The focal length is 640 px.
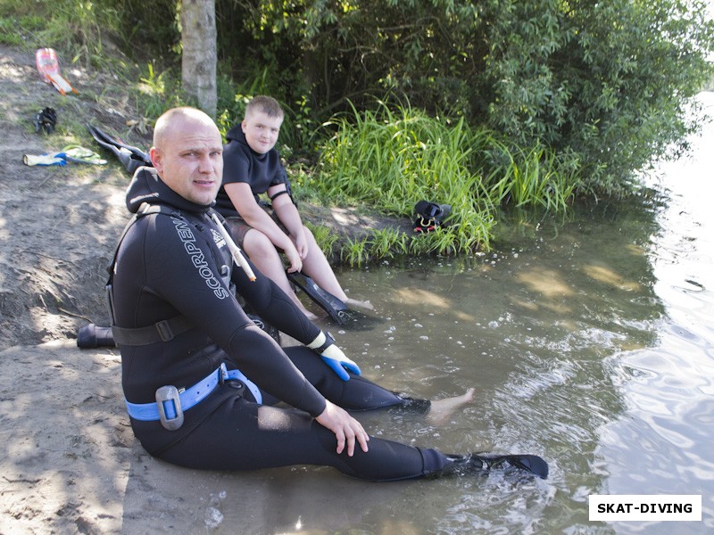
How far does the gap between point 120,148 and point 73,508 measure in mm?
3914

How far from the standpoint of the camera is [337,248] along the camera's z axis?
5613 millimetres

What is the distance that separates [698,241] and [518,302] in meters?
2.89

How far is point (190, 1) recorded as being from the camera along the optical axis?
21.4 ft

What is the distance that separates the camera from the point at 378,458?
8.63ft

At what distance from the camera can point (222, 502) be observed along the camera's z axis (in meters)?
2.51

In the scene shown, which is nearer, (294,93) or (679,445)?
(679,445)

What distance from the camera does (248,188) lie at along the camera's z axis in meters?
4.30

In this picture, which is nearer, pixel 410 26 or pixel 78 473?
pixel 78 473

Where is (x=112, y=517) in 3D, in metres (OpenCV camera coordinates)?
(-0.87, 0.89, 2.27)

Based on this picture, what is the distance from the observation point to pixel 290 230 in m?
4.71

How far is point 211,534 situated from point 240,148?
2659 millimetres

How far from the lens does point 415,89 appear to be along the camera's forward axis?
7.95m

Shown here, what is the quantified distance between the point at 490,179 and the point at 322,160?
2.07 m

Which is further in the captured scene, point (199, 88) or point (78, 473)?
point (199, 88)

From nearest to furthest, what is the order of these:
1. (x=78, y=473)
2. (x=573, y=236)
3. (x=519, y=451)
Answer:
(x=78, y=473) → (x=519, y=451) → (x=573, y=236)

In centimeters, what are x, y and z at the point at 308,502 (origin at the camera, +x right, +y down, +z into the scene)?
(-20, 97, 263)

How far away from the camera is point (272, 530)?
2467 millimetres

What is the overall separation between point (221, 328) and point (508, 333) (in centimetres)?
270

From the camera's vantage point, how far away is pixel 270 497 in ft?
8.62

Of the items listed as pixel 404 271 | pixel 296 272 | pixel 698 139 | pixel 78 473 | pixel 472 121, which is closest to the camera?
pixel 78 473

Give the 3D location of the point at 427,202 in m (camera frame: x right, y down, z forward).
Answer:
(0.68, -0.63, 6.17)

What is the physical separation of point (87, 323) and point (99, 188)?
1.63 m
